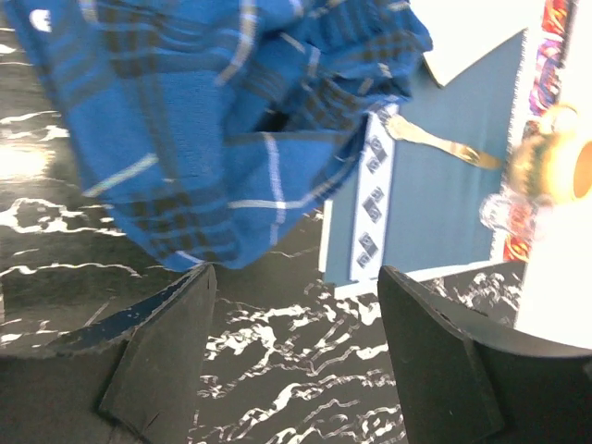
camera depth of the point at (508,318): 24.2 inches
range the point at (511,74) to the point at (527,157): 4.6 inches
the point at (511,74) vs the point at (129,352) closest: The point at (129,352)
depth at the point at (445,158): 17.7 inches
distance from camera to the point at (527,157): 19.3 inches
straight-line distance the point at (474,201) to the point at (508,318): 10.0 inches
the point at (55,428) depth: 2.2 inches
